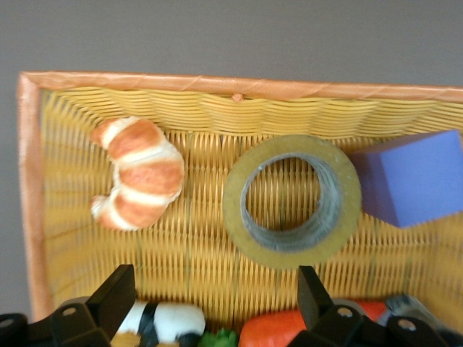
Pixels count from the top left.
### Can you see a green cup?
Nope.

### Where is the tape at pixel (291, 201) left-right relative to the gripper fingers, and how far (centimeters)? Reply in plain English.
About 6.7 centimetres to the right, I think.

